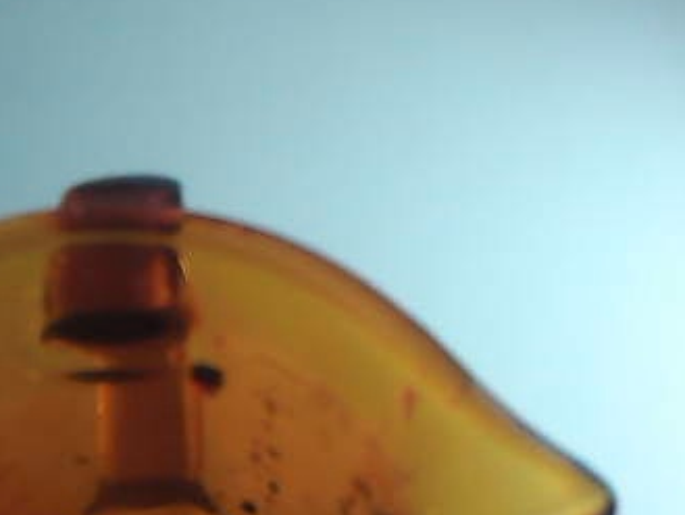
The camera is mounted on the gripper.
From the viewpoint of this photo, the spot at (613, 453) is 1.78 metres away.
From the viewpoint of this photo, the spot at (590, 128) is 2.06 metres away.
From the viewpoint of this photo, the spot at (178, 53) is 2.01 metres away.
From the viewpoint of this photo, the spot at (375, 153) is 1.97 metres away.
From the viewpoint of this photo, the spot at (365, 128) is 1.99 metres away.
